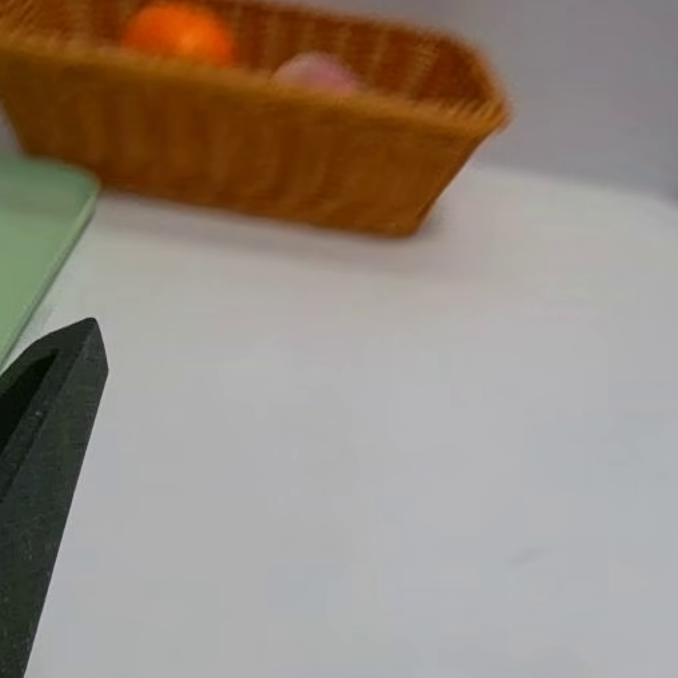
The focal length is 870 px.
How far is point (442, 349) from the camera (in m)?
0.407
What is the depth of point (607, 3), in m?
0.583
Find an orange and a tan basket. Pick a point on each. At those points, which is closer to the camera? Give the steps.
Orange: pixel (176, 28), depth ≈ 48.9 cm
Tan basket: pixel (188, 132), depth ≈ 44.4 cm
Depths: 44.4 < 48.9
Closer: tan basket
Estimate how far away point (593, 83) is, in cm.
61.3
